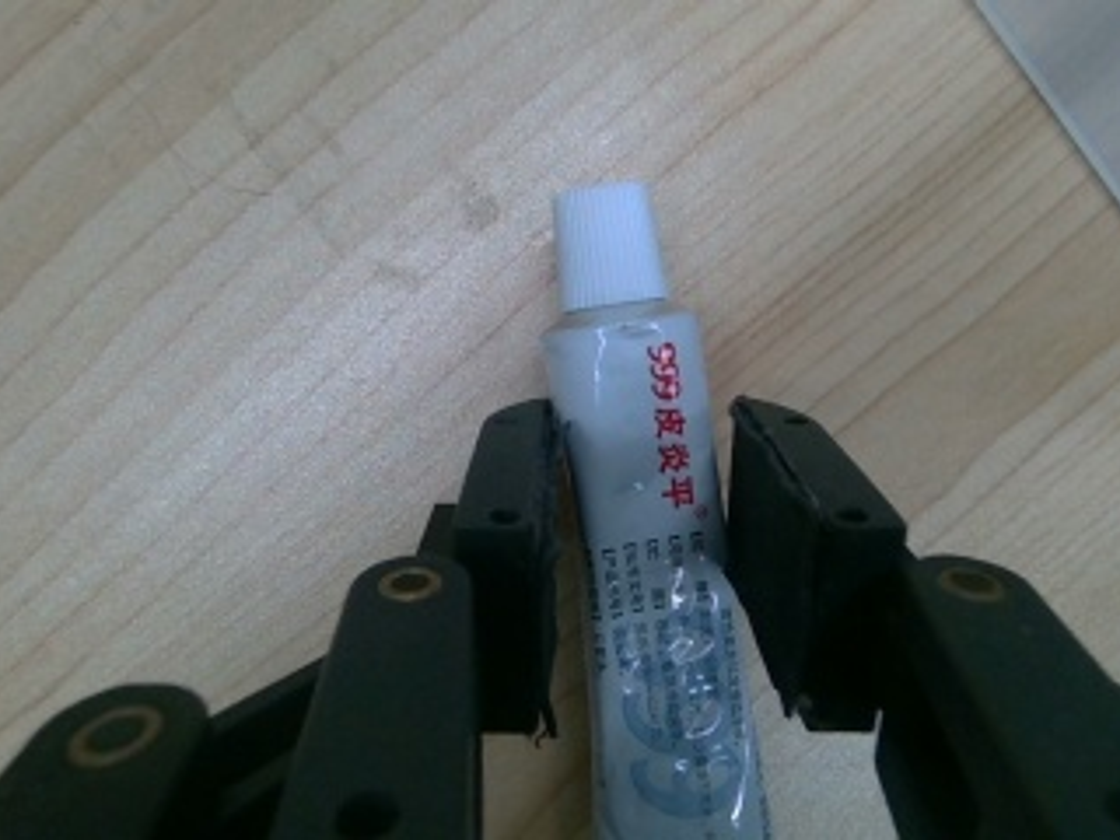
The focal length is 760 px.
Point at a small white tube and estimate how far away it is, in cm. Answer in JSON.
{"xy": [645, 509], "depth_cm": 8.8}
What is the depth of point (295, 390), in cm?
11.8
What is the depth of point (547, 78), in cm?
11.7
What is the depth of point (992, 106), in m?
0.120
